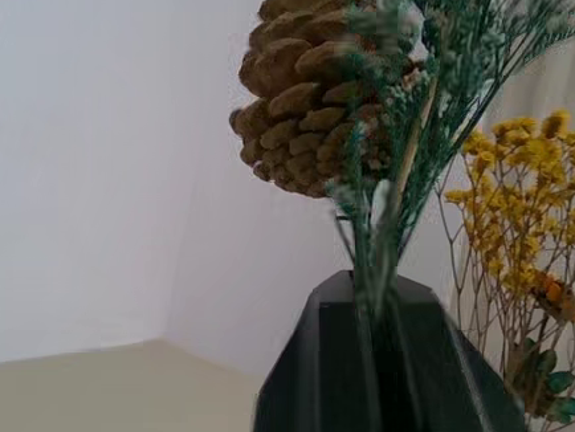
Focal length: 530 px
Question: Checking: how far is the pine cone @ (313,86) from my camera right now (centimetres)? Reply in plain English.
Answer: The range from the camera to the pine cone @ (313,86) is 10.3 centimetres.

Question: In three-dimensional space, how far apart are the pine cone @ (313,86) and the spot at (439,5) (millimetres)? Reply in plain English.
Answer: The pine cone @ (313,86) and the spot at (439,5) sit about 27 millimetres from each other.

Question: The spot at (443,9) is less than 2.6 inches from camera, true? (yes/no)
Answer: No.

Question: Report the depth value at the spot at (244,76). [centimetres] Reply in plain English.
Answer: The spot at (244,76) is at a depth of 12.6 centimetres.

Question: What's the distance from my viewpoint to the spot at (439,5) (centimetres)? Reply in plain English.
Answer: Measured from the camera, the spot at (439,5) is 9.1 centimetres away.

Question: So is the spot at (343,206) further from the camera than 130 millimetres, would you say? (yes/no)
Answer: No.

